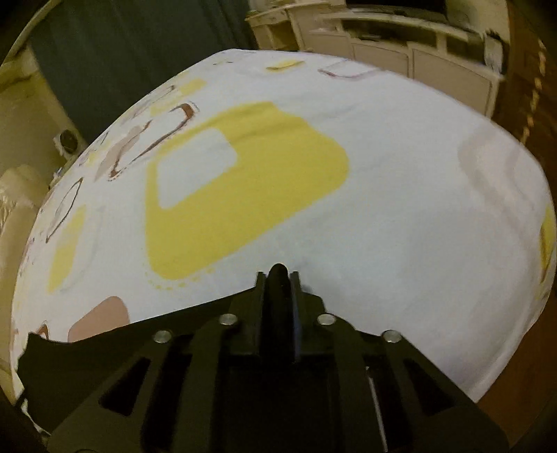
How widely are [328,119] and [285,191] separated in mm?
107

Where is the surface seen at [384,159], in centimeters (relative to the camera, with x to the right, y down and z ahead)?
(8.9, -5.6, 15.9)

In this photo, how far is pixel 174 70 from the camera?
1867 mm

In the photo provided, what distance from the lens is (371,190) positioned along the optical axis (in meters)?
0.15

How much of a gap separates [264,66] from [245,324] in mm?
547

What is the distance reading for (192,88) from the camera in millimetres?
520

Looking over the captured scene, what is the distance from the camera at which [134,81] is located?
169.5 centimetres

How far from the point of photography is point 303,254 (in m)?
0.14

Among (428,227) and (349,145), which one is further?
(349,145)

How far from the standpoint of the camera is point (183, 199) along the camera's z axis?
0.20m

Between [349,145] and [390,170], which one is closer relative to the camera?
[390,170]

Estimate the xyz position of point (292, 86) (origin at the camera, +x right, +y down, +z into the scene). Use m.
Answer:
(0.021, -0.220, 0.288)

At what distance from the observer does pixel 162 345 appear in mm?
60

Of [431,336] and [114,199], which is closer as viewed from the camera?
[431,336]

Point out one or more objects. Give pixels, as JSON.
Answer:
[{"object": "pants", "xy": [133, 354]}]

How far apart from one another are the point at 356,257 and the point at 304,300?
2.00 inches

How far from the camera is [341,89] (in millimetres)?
244

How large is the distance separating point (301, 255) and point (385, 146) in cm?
12.5
